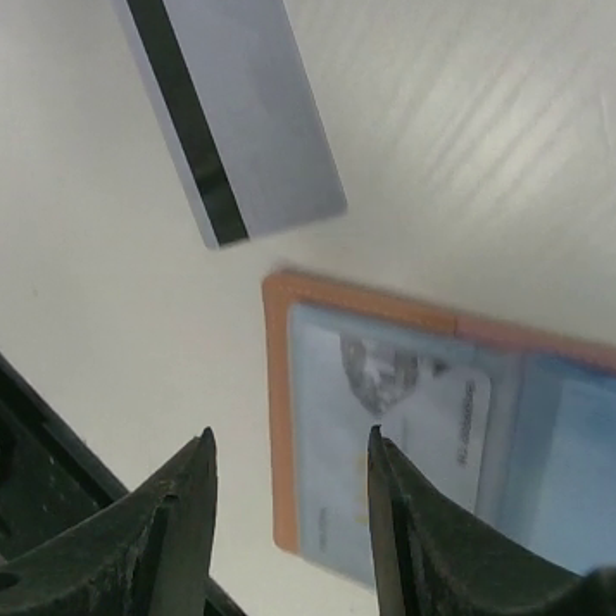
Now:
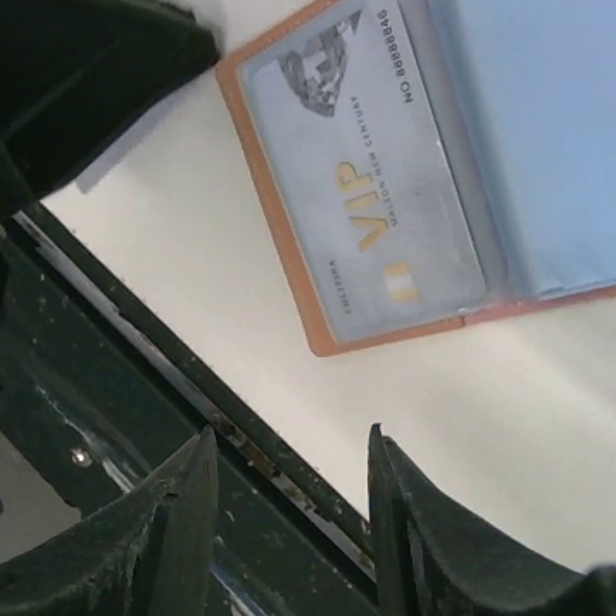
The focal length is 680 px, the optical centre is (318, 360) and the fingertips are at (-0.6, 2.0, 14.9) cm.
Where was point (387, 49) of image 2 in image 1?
[460, 413]
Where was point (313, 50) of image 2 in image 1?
[382, 357]
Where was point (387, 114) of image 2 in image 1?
[434, 457]
